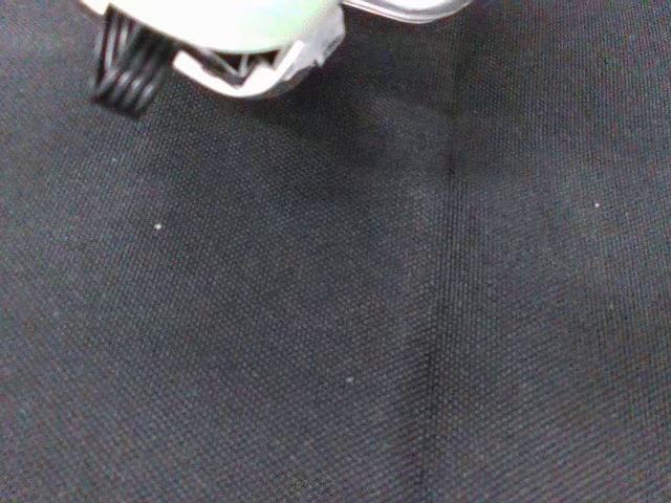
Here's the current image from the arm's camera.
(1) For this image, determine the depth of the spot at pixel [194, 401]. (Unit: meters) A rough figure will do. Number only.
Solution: 0.09
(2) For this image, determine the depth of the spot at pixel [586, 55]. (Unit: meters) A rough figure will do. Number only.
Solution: 0.13
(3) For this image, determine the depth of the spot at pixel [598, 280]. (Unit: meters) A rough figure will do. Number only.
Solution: 0.10
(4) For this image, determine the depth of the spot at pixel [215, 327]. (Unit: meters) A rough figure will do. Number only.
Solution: 0.09
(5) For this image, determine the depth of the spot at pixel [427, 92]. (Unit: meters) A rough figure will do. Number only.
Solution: 0.12
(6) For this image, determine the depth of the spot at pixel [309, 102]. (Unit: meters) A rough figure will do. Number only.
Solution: 0.12
